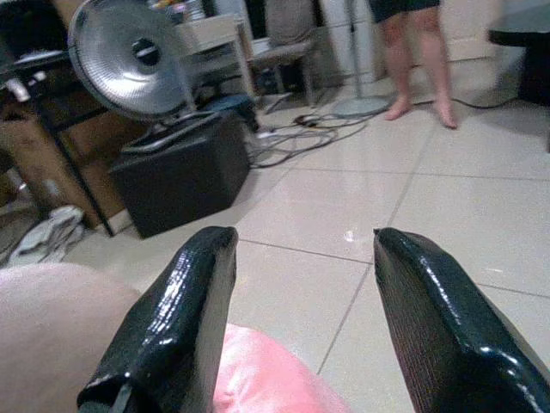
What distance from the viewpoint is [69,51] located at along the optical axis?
1.060 metres

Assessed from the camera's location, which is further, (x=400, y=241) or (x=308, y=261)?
(x=308, y=261)

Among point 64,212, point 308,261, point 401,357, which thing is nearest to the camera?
point 401,357

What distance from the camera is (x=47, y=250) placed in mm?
1276

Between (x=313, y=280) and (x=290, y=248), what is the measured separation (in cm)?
14.6

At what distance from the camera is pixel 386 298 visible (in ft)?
0.308

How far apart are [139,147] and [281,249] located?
22.98 inches

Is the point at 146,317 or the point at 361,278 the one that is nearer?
the point at 146,317

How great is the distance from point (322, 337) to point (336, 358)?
58mm

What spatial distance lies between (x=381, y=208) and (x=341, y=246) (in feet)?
0.694

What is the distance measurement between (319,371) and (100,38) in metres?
1.154

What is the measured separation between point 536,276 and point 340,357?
0.492m

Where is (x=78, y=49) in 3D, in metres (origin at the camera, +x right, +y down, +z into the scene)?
(-0.613, -0.479, 1.069)

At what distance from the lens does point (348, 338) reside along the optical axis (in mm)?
772

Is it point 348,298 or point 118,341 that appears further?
point 348,298

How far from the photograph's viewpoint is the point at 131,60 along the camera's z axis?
1.152 meters

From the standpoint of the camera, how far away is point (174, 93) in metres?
1.229

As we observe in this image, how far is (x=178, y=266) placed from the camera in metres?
0.071

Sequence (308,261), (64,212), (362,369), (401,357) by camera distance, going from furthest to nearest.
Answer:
(64,212), (308,261), (362,369), (401,357)

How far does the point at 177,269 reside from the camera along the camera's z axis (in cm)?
7.0

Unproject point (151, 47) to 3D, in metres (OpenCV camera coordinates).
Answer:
(-0.418, -0.520, 1.149)

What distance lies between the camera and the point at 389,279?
90 millimetres

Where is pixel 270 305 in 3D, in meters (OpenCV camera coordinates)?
(-0.021, 0.249, 0.885)
